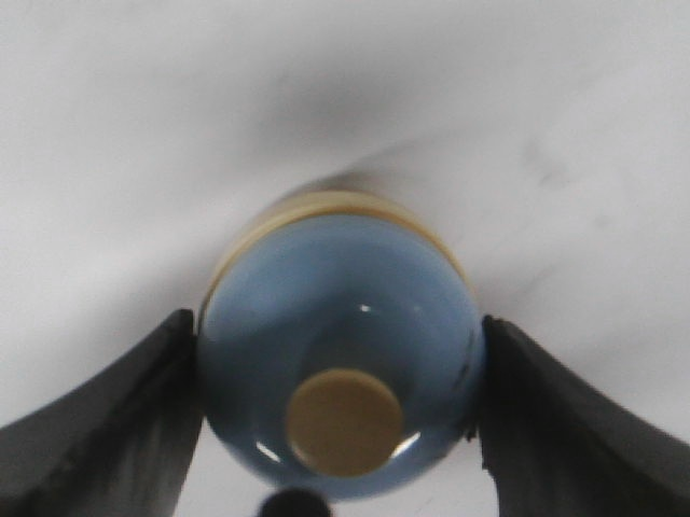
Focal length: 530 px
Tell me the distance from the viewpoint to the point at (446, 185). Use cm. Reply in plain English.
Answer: Somewhere near 14.3 centimeters.
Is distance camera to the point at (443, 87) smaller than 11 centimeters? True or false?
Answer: false
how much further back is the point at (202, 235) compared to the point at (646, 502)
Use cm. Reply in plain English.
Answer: It's 8.0 centimeters farther away.
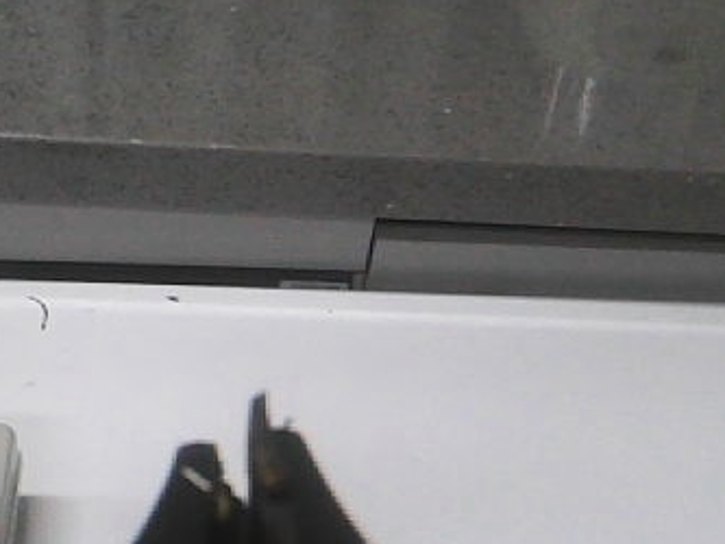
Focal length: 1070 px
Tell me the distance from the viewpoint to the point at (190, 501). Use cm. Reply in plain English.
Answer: Somewhere near 9.4 centimeters.
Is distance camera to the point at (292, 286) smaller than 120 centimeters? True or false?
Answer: true
